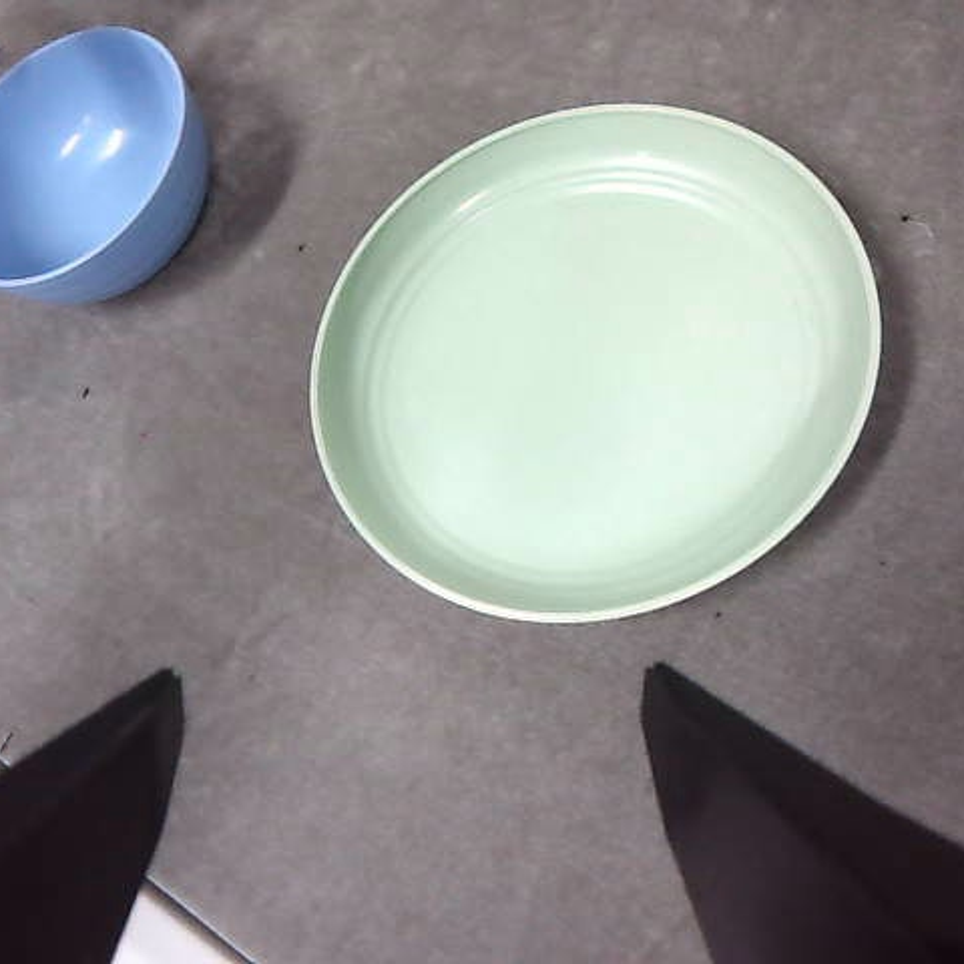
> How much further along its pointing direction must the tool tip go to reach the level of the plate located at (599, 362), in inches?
Approx. 9.2in
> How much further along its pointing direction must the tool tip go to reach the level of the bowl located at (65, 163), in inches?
Approx. 15.1in
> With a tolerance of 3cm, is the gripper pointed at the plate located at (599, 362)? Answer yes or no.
No
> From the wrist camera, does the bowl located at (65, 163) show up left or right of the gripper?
Left
